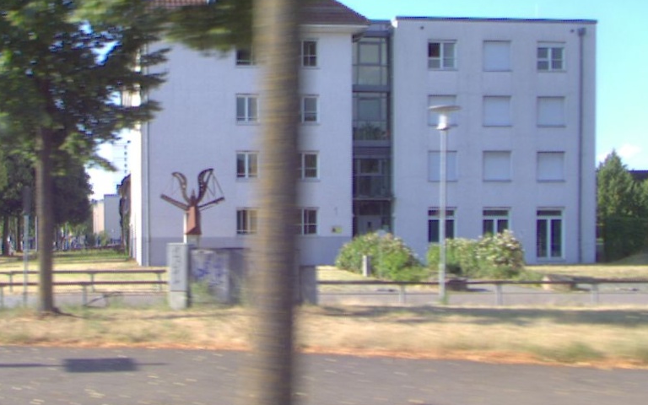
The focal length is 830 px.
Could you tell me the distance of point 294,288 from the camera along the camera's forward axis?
4502 mm

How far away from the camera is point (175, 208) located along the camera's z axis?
40.2 metres

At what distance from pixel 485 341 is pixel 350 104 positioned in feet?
107

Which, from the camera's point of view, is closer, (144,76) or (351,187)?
(144,76)

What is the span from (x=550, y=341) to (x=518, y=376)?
1604 mm

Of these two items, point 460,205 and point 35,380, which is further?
point 460,205

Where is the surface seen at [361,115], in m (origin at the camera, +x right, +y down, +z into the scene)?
(1.75, -4.28, 43.62)

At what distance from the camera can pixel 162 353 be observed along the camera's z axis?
33.9ft

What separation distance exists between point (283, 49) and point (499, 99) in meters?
41.3

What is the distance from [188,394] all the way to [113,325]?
5.58 meters

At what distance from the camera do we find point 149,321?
14.0m

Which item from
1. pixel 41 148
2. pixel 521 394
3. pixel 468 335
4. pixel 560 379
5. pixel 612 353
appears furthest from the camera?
pixel 41 148

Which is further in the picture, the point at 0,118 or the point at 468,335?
the point at 0,118

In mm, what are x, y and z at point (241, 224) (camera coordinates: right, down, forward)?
(-4185, 1082, 41678)

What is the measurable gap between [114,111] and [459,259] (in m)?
23.7

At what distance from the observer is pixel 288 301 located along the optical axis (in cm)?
447

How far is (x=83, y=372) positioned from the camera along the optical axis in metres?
8.97

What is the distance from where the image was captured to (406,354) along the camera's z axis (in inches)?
413

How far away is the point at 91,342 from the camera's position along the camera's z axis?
11.3m

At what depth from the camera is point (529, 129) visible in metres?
44.9

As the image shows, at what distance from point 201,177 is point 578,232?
66.1ft

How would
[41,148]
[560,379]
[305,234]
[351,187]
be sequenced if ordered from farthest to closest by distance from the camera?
[351,187]
[41,148]
[560,379]
[305,234]

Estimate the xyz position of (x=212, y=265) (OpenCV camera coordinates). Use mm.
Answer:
(-2354, 1264, 17247)
